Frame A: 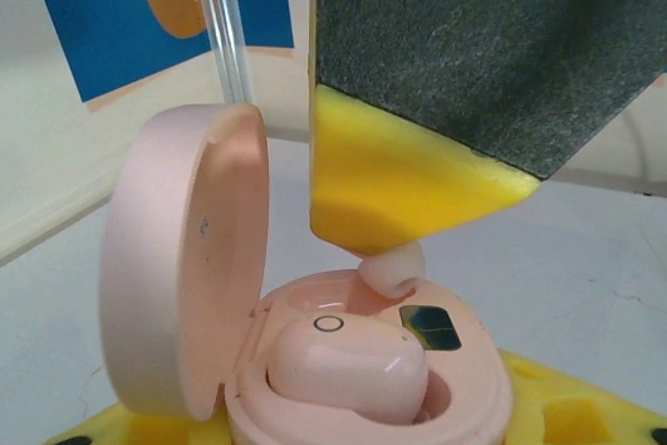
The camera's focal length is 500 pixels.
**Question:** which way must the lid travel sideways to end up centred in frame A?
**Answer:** right

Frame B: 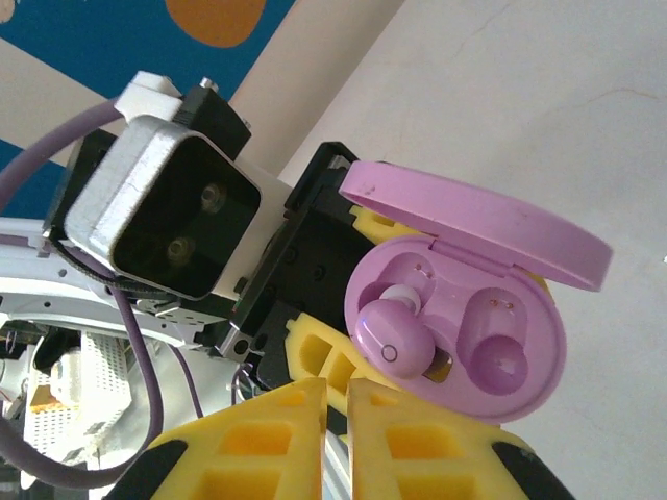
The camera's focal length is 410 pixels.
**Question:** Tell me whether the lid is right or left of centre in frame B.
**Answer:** right

